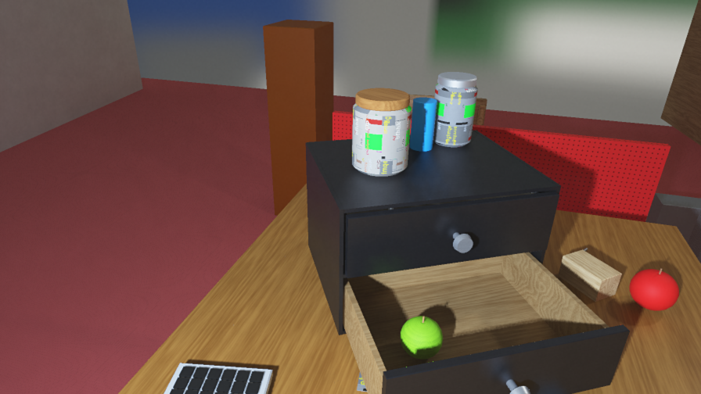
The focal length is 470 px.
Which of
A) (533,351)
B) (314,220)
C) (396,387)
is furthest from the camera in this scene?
(314,220)

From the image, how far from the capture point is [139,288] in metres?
2.288

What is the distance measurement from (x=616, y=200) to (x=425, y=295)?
29.93 inches

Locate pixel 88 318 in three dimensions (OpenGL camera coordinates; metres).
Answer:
(-1.157, -0.538, -2.095)

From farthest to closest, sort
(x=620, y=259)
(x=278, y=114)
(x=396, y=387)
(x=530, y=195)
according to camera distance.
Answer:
(x=278, y=114) > (x=620, y=259) > (x=530, y=195) > (x=396, y=387)

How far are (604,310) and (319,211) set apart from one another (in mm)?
502

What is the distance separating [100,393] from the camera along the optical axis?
5.703 ft

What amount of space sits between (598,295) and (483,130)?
59.6 centimetres

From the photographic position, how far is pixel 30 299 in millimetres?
2207

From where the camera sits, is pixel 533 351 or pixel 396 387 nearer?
pixel 396 387

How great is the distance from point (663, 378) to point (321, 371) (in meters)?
0.476

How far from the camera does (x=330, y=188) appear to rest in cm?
68.7

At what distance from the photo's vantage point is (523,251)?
2.400ft

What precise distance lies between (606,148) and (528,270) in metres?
0.620

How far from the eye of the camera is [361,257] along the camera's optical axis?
65.7cm

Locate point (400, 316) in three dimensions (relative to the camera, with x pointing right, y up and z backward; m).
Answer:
(0.079, -0.190, -0.754)

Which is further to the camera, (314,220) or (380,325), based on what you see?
(314,220)

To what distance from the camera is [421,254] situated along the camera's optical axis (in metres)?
0.682

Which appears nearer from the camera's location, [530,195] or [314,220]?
[530,195]

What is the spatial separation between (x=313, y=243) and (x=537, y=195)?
0.402 m

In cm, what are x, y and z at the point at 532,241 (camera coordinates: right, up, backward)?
(27.9, -6.9, -72.7)

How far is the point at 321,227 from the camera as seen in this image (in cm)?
78.3

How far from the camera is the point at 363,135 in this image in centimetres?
70.3
